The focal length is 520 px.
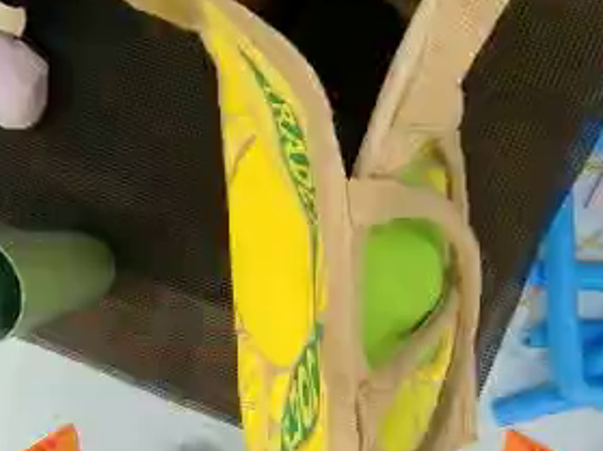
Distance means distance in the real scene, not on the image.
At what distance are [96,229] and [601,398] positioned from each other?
935 millimetres

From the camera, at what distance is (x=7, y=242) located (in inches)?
15.28

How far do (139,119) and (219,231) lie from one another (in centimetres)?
13.4

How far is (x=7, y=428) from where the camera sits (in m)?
1.251

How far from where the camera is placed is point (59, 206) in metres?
0.549

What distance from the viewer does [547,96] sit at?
52.2 cm

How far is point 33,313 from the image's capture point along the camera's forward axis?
0.390 meters

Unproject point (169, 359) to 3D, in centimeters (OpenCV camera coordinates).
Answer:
(-14.2, 14.3, 53.7)

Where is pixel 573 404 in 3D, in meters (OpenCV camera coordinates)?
(0.529, 0.345, 0.960)

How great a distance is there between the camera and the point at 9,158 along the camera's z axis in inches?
21.82

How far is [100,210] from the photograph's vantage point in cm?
54.4

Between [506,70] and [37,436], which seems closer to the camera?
[506,70]

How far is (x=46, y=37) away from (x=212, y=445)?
38.21 inches

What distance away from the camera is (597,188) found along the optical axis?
110.1 cm

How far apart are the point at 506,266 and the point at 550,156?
0.111 m

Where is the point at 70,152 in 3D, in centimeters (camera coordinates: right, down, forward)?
(-23.5, -7.2, 54.6)

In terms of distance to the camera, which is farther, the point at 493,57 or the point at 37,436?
the point at 37,436

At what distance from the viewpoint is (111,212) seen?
543 millimetres

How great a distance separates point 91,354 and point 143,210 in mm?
169

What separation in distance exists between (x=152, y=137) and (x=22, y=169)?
14.6 centimetres
